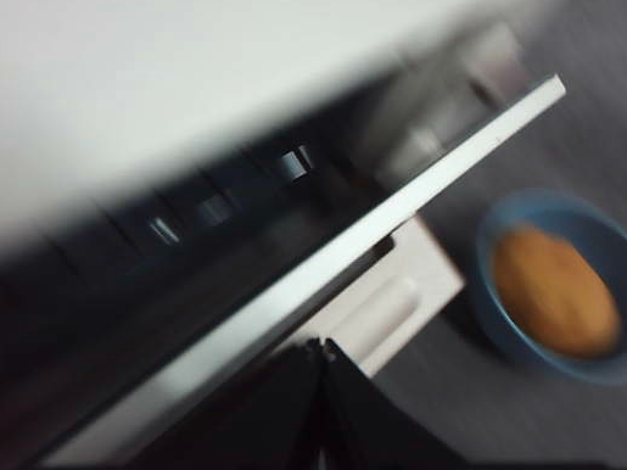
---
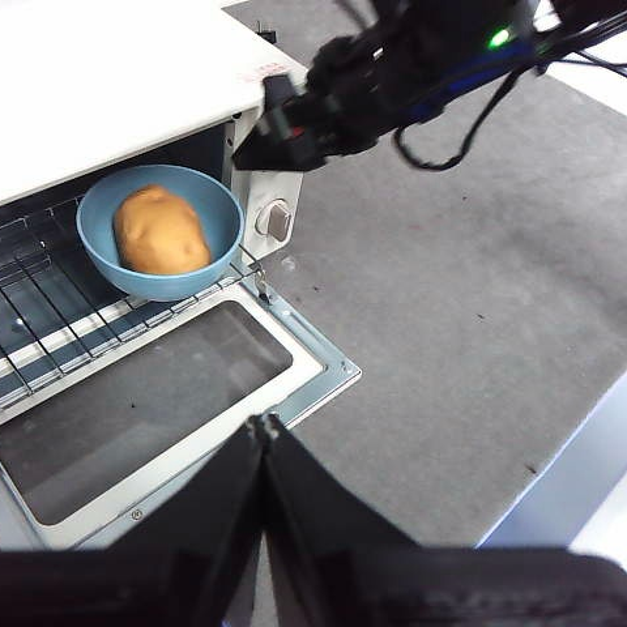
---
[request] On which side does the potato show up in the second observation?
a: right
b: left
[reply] b: left
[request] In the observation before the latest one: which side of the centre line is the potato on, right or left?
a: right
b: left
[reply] a: right
